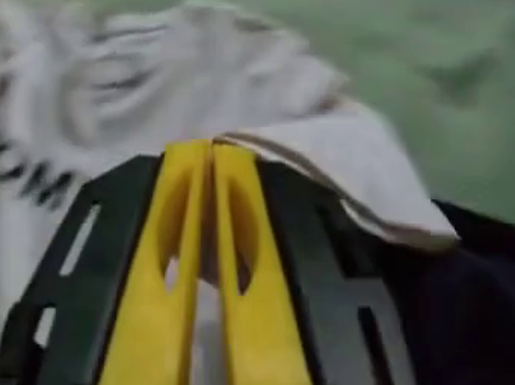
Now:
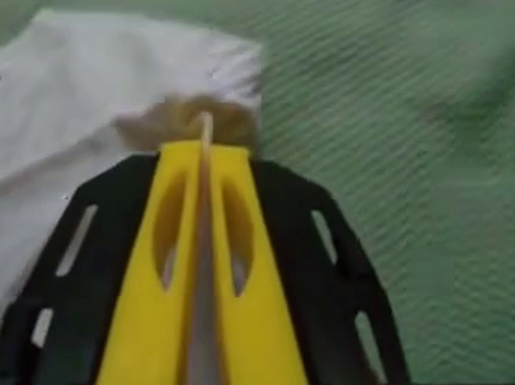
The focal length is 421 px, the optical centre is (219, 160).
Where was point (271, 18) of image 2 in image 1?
[331, 19]
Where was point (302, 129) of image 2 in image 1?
[343, 69]
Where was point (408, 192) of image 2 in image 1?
[402, 108]
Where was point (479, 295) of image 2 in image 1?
[447, 170]
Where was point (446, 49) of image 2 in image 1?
[432, 47]
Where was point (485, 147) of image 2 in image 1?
[453, 96]
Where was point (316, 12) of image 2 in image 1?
[357, 20]
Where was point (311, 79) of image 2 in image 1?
[350, 48]
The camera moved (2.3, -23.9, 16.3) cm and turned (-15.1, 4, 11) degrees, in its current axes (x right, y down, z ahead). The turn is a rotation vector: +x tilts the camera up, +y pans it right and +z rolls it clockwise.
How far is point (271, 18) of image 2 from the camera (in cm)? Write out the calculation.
Same point in image 1: (331, 19)
Lens distortion: too large to triangulate
Estimated depth ≈ 31.9 cm
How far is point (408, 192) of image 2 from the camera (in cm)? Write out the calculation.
Same point in image 1: (402, 108)
Lens distortion: too large to triangulate
Estimated depth ≈ 27.6 cm
